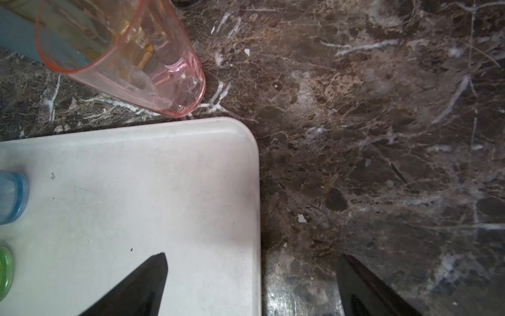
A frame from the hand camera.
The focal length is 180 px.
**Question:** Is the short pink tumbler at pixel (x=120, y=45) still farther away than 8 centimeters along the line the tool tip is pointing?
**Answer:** No.

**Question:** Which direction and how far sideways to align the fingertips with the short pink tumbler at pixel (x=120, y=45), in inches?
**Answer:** 3 inches left.

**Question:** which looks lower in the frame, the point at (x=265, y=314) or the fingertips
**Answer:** The point at (x=265, y=314).

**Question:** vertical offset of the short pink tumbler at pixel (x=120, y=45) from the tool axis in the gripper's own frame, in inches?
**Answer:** 4 inches up.

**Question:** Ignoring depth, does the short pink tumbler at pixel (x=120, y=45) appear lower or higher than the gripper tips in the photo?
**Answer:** Higher.

